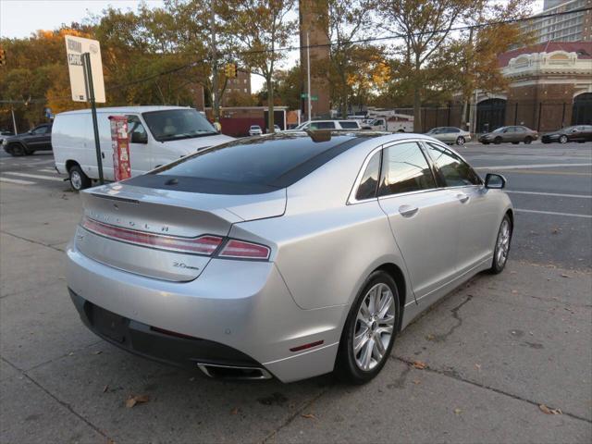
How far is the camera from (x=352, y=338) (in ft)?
9.27

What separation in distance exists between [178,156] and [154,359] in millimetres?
7476

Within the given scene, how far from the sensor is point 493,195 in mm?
4770

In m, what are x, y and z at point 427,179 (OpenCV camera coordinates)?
(1.04, -0.33, 3.85)

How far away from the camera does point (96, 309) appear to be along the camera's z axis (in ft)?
9.36

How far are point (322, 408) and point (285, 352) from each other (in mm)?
561

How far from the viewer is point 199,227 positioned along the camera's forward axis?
2457 mm

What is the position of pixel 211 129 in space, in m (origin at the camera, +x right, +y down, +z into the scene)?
(-1.91, -2.10, 10.98)

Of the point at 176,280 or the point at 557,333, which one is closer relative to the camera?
the point at 176,280

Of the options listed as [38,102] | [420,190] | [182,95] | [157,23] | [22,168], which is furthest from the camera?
[38,102]

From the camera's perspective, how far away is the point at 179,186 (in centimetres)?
296

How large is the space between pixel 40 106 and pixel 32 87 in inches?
133

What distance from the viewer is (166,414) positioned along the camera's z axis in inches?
109

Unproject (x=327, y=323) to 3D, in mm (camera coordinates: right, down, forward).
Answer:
(172, 547, 2627)

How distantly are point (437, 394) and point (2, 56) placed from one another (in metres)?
31.4

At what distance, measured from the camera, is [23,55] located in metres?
67.9

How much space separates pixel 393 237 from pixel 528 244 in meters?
4.26

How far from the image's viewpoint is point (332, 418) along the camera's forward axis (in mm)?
2715

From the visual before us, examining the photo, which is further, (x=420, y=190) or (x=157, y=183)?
(x=420, y=190)

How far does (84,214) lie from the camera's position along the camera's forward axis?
3.18 meters

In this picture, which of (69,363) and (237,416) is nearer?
(237,416)

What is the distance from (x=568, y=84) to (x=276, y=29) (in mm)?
29908

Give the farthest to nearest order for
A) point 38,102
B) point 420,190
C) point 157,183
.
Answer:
point 38,102, point 420,190, point 157,183
